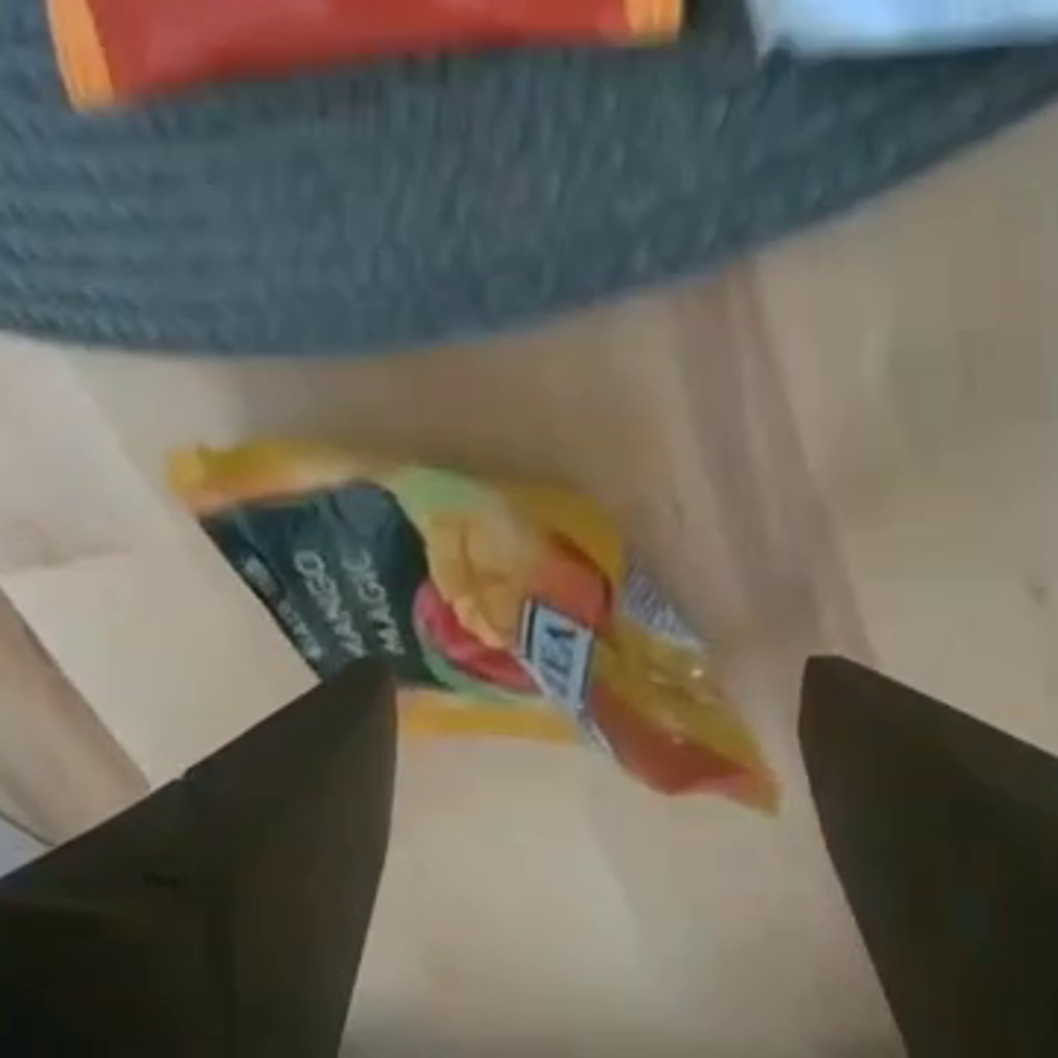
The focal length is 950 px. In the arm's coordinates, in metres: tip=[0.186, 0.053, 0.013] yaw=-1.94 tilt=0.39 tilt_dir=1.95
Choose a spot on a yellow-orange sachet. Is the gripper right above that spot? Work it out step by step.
Yellow-orange sachet: at (465, 624)
Spot straight below the gripper: (625, 648)
Error right in the picture ≈ -0.020 m
Error up in the picture ≈ -0.003 m
Picture right, in the arm's axes = (cos(yaw), sin(yaw)) = (cos(-1.94), sin(-1.94)) = (-0.361, -0.933)
Picture up, in the arm's axes = (-sin(yaw), cos(yaw)) = (0.933, -0.361)
Move = error right * picture right + error up * picture up = -0.020 * (-0.361, -0.933) + (-0.003) * (0.933, -0.361) = (0.004, 0.020) m
New position = tip + move = (0.186, 0.053) + (0.004, 0.020) = (0.190, 0.073) m
Length of the move = sqrt(0.004^2 + 0.020^2) = 0.02040 m
Lined up (within 0.02 m)? 0.02040 >= 0.02, so no
